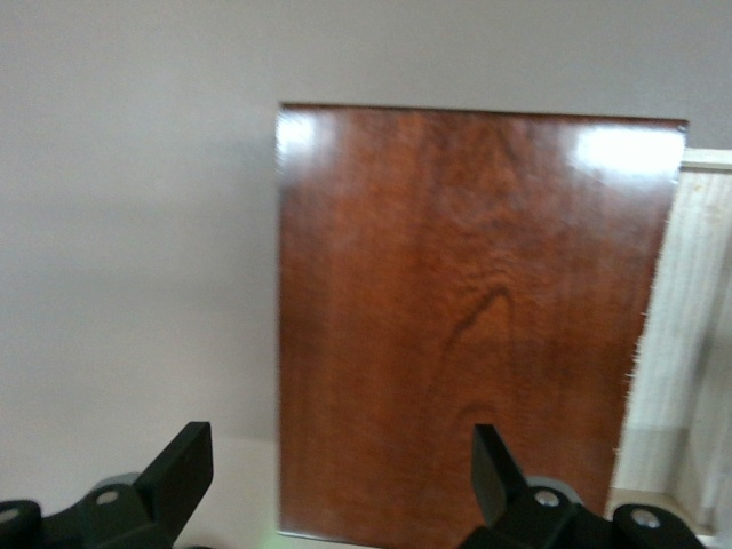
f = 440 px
Depth reading at the dark reddish-brown box at (468, 309)? Round it. Tell me briefly. Answer: Depth: 12 inches.
What's the camera depth reading for the spot at pixel (150, 326)? Round it. Tell me briefly. Answer: I'd say 23 inches.
how far away is the spot at pixel (158, 223) from the camera in this shot
Round it. Tell me briefly. Answer: 21 inches or so.
Between the spot at pixel (376, 499) and the spot at pixel (105, 390), which is nearer the lens? Tell me briefly. Answer: The spot at pixel (376, 499), I think.
So how far away from us is the spot at pixel (604, 77) in this picture? Round it. Tell me briefly. Answer: Its depth is about 18 inches.
distance camera the spot at pixel (684, 38)
Round it. Tell me briefly. Answer: Maybe 17 inches.
How far off is the spot at pixel (613, 26) from whoever took this picture? Round it. Tell me briefly. Answer: 17 inches from the camera.
Measure the dark reddish-brown box at (468, 309) to the spot at pixel (158, 223), straight line. Round it. Tell me briefly. Answer: Estimated: 16 inches.
